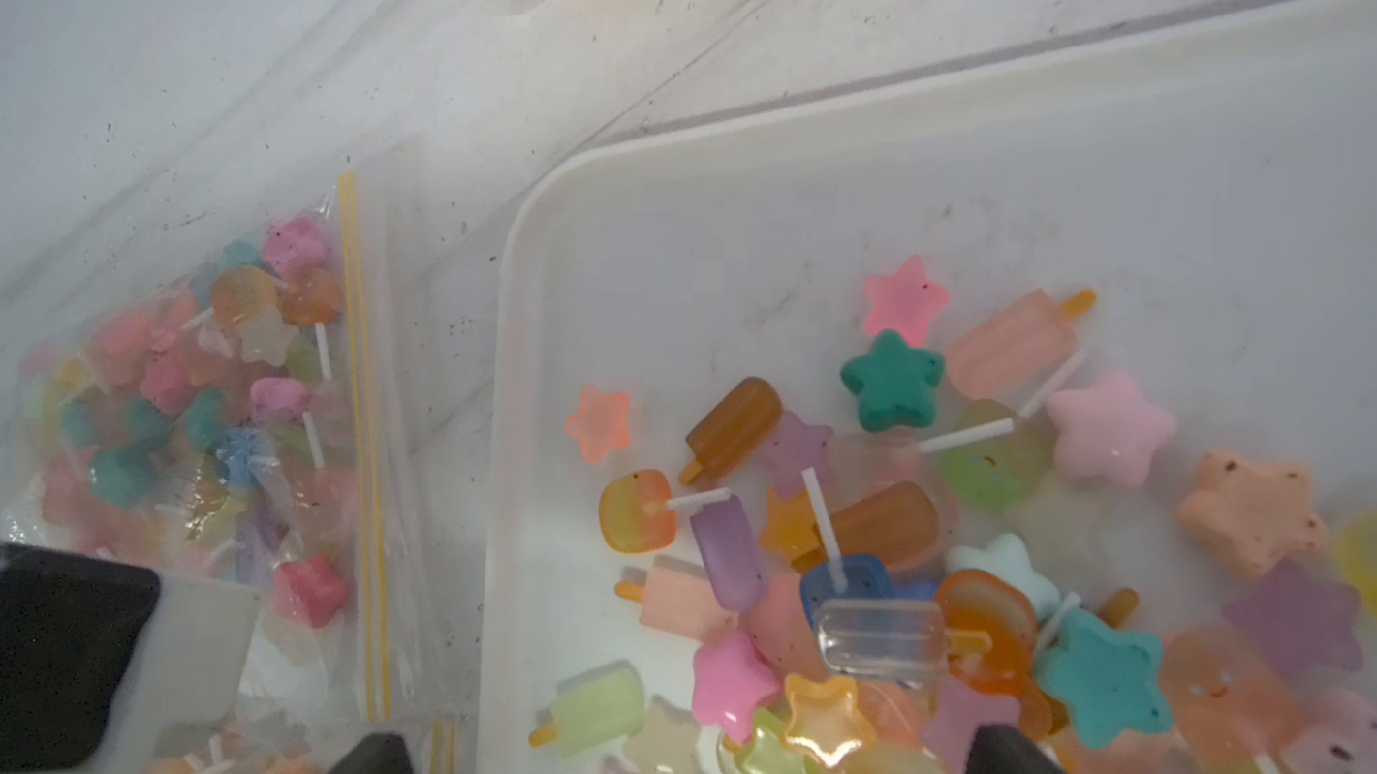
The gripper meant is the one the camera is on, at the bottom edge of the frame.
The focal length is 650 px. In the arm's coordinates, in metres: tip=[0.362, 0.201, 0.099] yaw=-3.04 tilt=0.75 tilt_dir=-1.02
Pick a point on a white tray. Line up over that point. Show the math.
White tray: at (1323, 183)
Where the gripper would land: (782, 678)
Offset right in the image ~ 0.118 m
Offset up in the image ~ 0.100 m
Image right, in the arm's axes = (cos(yaw), sin(yaw)) = (cos(-3.04), sin(-3.04)) = (-0.995, -0.101)
Image up, in the arm's axes = (-sin(yaw), cos(yaw)) = (0.101, -0.995)
Move = offset right * image right + offset up * image up = 0.118 * (-0.995, -0.101) + 0.100 * (0.101, -0.995) = (-0.107, -0.111) m
New position = tip + move = (0.362, 0.201) + (-0.107, -0.111) = (0.255, 0.090) m
Distance to move = sqrt((-0.107)**2 + (-0.111)**2) = 0.154 m
Lined up to begin with (within 0.02 m)? 0.154 >= 0.02, so no
